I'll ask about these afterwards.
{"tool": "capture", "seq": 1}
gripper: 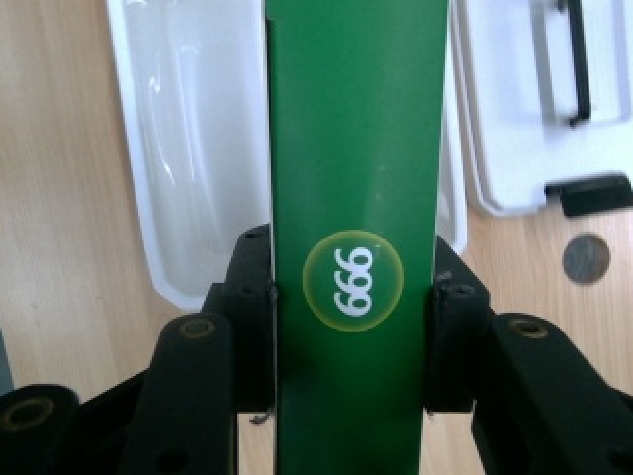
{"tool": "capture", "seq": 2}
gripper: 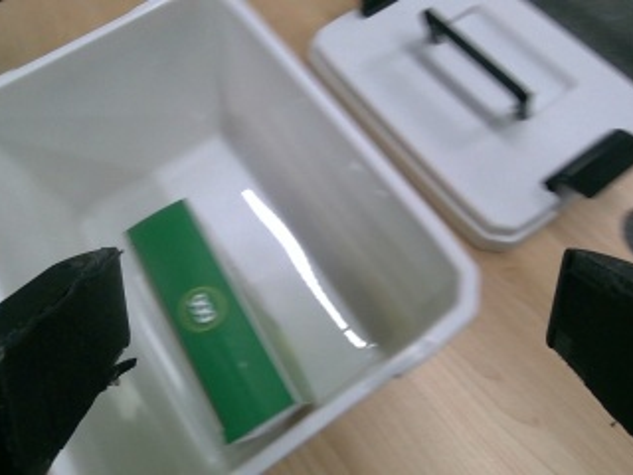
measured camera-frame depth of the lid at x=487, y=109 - 12.8 in
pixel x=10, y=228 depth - 8.7 in
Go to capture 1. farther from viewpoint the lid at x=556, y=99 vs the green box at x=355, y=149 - the lid
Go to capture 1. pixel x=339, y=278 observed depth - 3.1 in
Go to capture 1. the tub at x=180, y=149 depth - 13.4 in
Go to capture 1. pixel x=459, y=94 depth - 14.3 in
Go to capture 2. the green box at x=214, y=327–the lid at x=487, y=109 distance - 9.9 in
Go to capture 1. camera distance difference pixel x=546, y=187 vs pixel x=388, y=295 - 11.2 in
